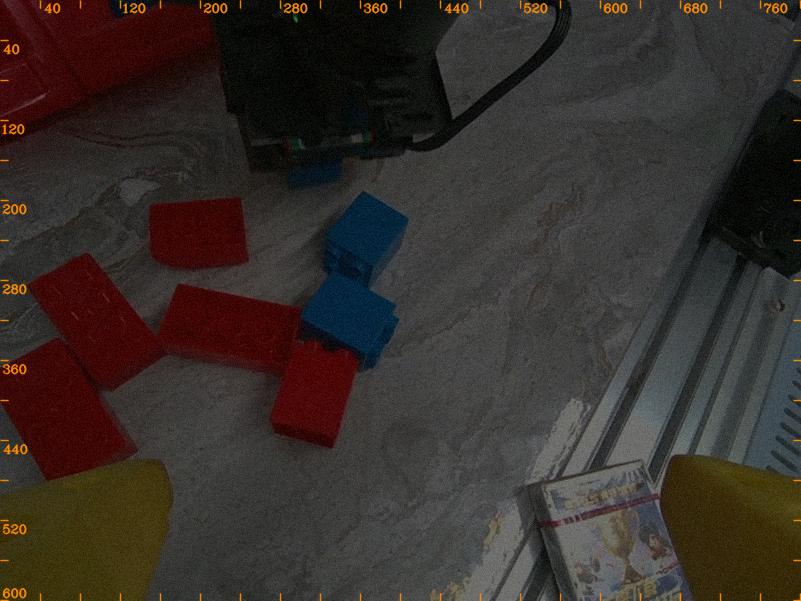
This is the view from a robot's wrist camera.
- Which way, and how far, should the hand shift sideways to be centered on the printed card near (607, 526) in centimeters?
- The lateral offset of the printed card near (607, 526) from the gripper fingertips is 9.5 cm to the right.
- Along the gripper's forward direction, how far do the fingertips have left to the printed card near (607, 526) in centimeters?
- For the fingertips to be even with the printed card near (607, 526), the arm must advance 9.8 cm.
